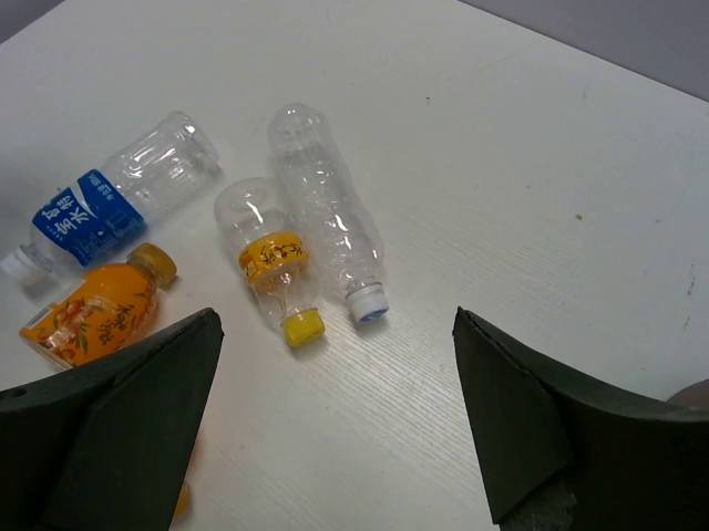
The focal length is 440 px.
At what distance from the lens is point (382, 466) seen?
0.329m

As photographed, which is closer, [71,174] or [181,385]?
[181,385]

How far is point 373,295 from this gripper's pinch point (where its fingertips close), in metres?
0.215

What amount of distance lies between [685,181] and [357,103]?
1.134 feet

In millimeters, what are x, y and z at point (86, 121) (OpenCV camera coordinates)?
(-305, -172, 488)

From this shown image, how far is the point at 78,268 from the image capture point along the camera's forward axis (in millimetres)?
410

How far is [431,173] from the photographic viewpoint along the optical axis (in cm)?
44.1

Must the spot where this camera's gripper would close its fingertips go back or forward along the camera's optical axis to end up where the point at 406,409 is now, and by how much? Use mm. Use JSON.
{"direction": "forward", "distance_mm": 197}

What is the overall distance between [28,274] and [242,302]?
18.5 centimetres

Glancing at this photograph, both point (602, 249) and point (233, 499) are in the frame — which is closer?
point (233, 499)

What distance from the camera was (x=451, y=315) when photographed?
0.377m

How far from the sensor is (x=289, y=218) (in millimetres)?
410

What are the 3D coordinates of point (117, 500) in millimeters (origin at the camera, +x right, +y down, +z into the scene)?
(-48, 46, 86)

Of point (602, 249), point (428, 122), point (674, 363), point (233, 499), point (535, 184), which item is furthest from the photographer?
point (428, 122)

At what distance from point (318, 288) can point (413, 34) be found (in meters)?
0.350

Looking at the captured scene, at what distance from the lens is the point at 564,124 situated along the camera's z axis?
0.461 meters

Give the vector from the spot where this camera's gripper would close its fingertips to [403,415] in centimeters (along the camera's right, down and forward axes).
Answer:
(4.5, 9.7, 19.5)

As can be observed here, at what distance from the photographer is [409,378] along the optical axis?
14.03 inches

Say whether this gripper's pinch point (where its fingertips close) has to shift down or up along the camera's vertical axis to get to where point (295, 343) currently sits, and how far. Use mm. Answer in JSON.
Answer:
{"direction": "down", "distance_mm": 41}

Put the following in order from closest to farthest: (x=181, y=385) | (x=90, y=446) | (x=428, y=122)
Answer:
(x=90, y=446)
(x=181, y=385)
(x=428, y=122)

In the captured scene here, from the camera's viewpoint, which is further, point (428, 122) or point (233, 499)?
point (428, 122)

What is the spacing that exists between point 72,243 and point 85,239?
0.011 meters

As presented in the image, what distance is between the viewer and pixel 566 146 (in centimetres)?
44.9

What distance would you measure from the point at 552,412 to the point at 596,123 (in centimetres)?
48.2

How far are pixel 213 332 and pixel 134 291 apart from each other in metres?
0.236

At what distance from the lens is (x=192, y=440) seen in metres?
0.126

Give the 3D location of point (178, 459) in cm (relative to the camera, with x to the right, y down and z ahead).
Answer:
(-4.7, 5.0, 11.6)
